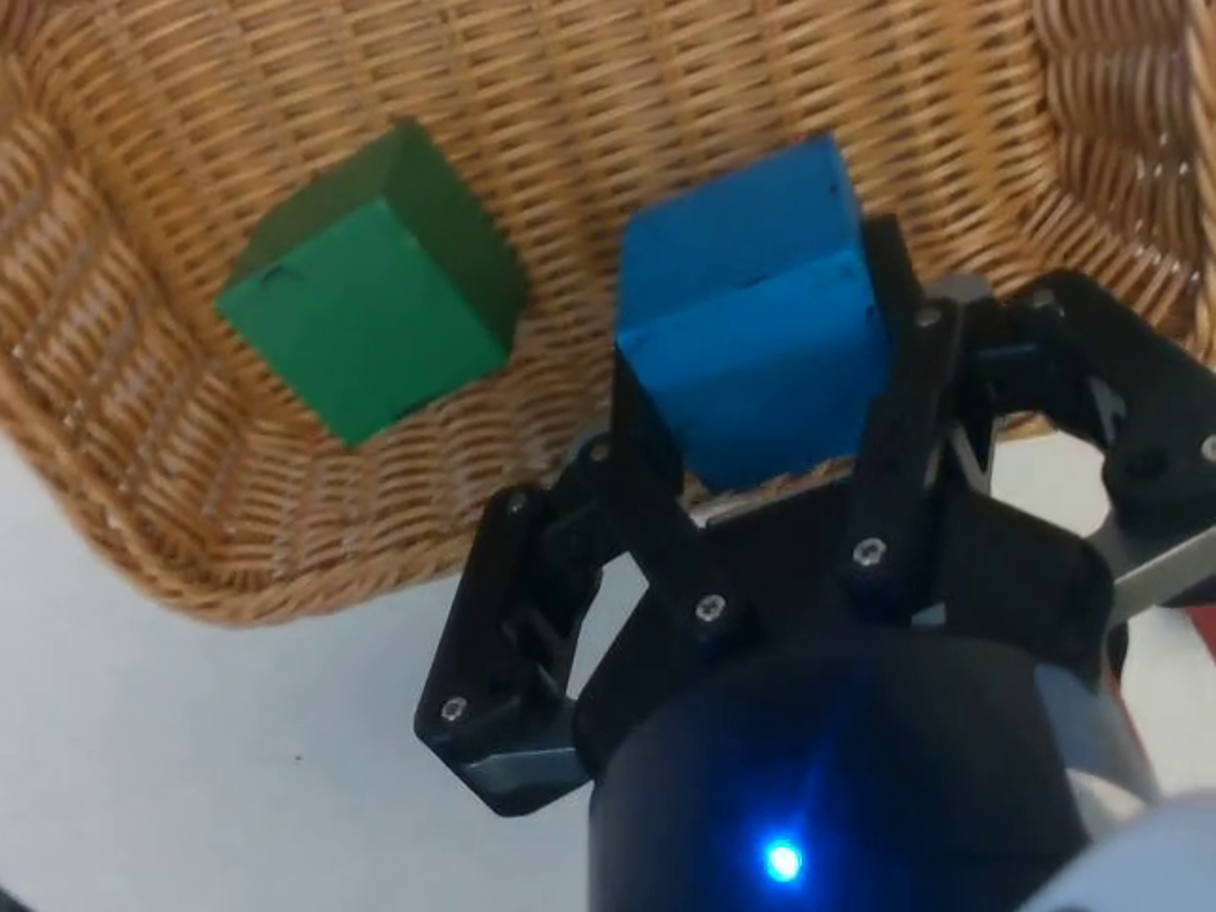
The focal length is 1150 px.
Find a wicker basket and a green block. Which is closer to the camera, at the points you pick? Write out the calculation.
Wicker basket: at (1036, 133), depth ≈ 29.5 cm
Green block: at (377, 289), depth ≈ 26.4 cm
Compare the depths: 26.4 < 29.5
Closer to the camera: green block
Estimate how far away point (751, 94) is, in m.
0.290
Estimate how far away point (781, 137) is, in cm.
29.6
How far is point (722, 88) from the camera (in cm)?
28.9
